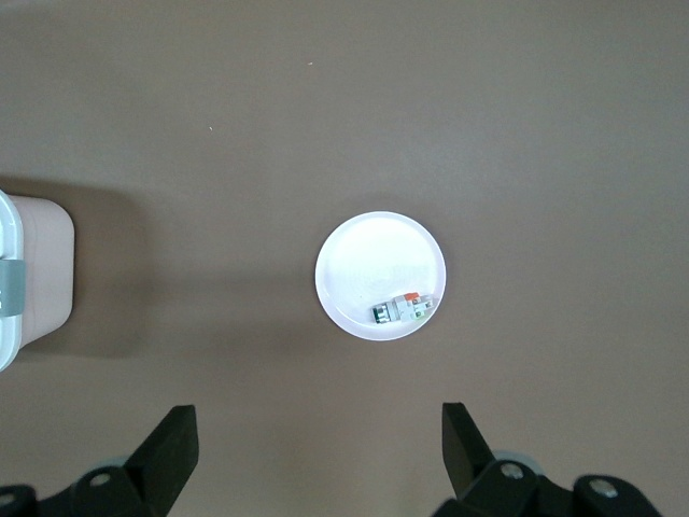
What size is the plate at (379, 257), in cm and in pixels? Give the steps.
Real span ≈ 18.4 cm
Edge pixels: (315, 276), (445, 276)
Apparent span = 445 - 315 = 130 px
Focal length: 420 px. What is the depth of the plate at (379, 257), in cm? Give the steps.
Depth = focal length · real span / apparent span = 420 · 18.4 / 130 = 59.4 cm
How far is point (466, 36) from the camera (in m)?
0.57
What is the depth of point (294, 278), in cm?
61.1
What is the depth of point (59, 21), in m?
0.58
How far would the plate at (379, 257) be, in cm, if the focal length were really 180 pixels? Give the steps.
Depth = focal length · real span / apparent span = 180 · 18.4 / 130 = 25.5 cm
